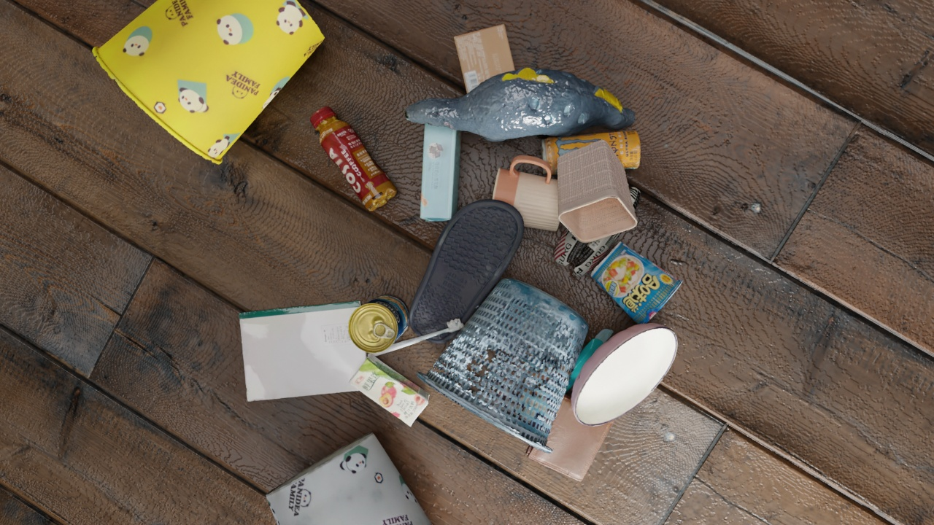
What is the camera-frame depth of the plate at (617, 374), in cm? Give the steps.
Opposite edges: (575, 419), (667, 327)
True size across the line of sight ≈ 19.3 cm
Size in pixels = √((667 − 575)² + (419 − 327)²) = 130 px
Focal length ≈ 670 px
Distance from the camera = focal length × true size ÷ size in pixels = 670 × 19.3 ÷ 130 = 99.5 cm
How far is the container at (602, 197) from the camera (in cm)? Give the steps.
Opposite edges: (578, 148), (604, 237)
True size across the line of sight ≈ 13.3 cm
Size in pixels = √((604 − 578)² + (237 − 148)²) = 93 px
Distance from the camera = focal length × true size ÷ size in pixels = 670 × 13.3 ÷ 93 = 95.8 cm
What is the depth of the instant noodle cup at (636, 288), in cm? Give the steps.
Opposite edges: (608, 253), (663, 306)
True size across the line of sight ≈ 11.6 cm
Size in pixels = √((663 − 608)² + (306 − 253)²) = 76 px
Distance from the camera = focal length × true size ÷ size in pixels = 670 × 11.6 ÷ 76 = 102.3 cm
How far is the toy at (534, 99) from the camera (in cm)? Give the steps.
Opposite edges: (405, 113), (614, 96)
True size across the line of sight ≈ 29.9 cm
Size in pixels = √((614 − 405)² + (113 − 96)²) = 210 px
Distance from the camera = focal length × true size ÷ size in pixels = 670 × 29.9 ÷ 210 = 95.4 cm
